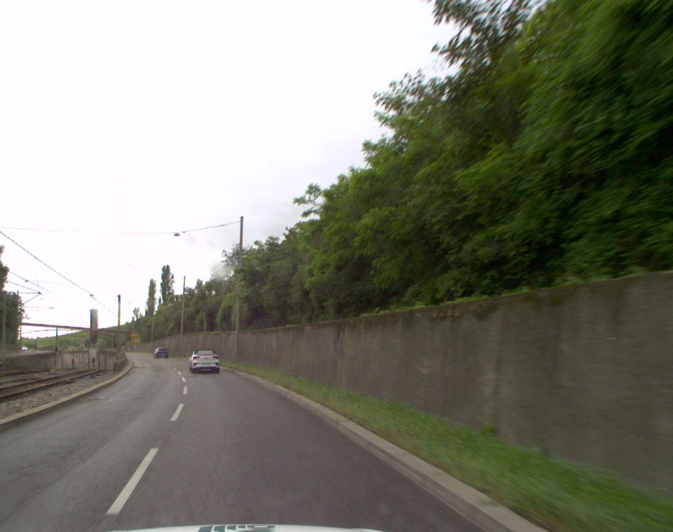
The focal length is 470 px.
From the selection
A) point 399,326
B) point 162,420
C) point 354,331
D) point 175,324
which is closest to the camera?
point 162,420

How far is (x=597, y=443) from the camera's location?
5095 mm

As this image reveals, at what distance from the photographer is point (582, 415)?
210 inches

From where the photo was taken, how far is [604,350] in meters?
5.28

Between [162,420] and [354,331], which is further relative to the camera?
[354,331]

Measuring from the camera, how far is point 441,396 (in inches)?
327

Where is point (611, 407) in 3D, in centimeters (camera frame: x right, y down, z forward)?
(253, 136, 502)

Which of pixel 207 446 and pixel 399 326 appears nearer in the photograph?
pixel 207 446

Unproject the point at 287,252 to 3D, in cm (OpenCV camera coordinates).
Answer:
(-313, -80, 2903)

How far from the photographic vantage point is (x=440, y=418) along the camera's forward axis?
7.93 m

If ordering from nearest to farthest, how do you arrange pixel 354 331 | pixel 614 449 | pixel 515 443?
pixel 614 449 < pixel 515 443 < pixel 354 331

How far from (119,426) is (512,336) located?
7054 mm

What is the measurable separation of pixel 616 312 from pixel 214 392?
41.7 ft

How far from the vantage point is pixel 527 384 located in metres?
6.26

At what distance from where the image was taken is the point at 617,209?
774cm

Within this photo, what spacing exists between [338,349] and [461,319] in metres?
7.28

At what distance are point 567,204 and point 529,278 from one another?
5.24 feet

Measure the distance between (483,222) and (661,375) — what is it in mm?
6115

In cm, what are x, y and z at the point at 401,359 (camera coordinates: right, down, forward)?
(127, 195, 1022)

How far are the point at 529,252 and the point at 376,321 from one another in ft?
11.3

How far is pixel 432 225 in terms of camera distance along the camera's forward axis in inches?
486

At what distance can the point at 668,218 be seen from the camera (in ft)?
23.6

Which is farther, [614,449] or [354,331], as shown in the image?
[354,331]
